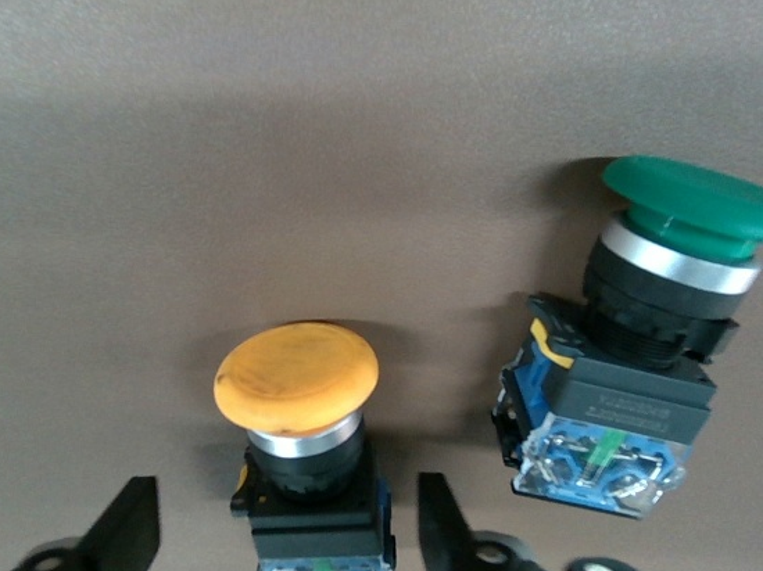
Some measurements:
Operator: If a cloth is pulled across the picture starting from the left edge, which gets covered first: the green-capped button at <702, 212> or the orange-yellow button at <298, 376>?
Robot: the orange-yellow button
Operator: If the photo were cut along a vertical line running between the green-capped button at <702, 212> and the orange-yellow button at <298, 376>, which piece would hold the orange-yellow button at <298, 376>, the right or left one?
Robot: left
Operator: In OpenGL-style texture coordinates with v = 0 at the bottom of the image, which has the greater v, the orange-yellow button at <298, 376> or the green-capped button at <702, 212>?
Robot: the green-capped button
